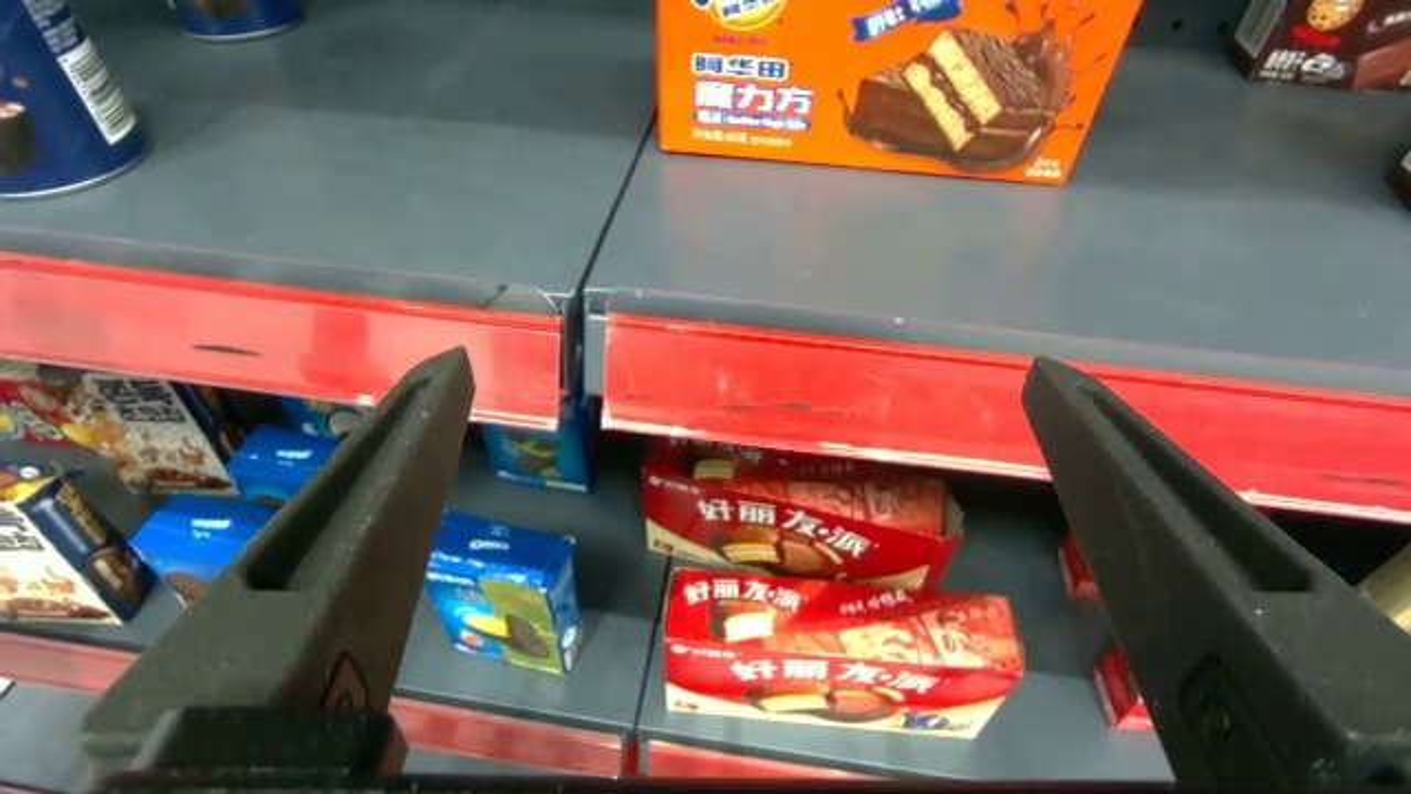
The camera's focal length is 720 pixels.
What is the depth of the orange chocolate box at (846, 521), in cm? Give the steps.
Physical span ≈ 22.4 cm
Edges: (644, 496), (959, 535)
Apparent span = sqrt((959 - 644)^2 + (535 - 496)^2) = 317 px
Distance = focal length * physical span / apparent span = 720 * 22.4 / 317 = 50.9 cm
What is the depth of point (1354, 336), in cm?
20.5
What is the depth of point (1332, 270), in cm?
23.1
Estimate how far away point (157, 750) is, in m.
0.057
